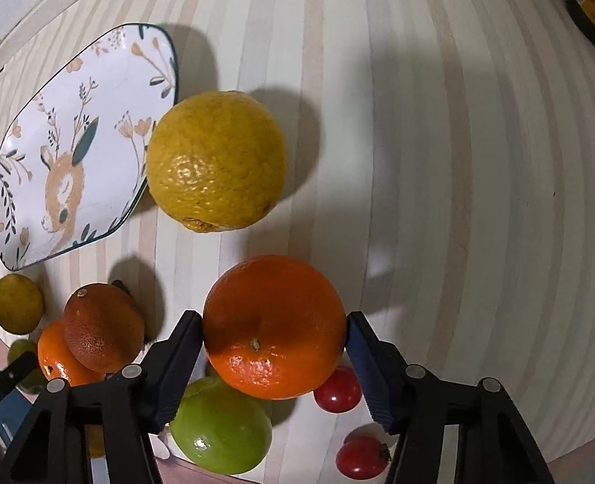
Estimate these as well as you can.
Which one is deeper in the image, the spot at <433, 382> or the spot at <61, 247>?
The spot at <61, 247>

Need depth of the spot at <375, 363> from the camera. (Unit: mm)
81 millimeters

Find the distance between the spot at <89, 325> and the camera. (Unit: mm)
107 millimeters

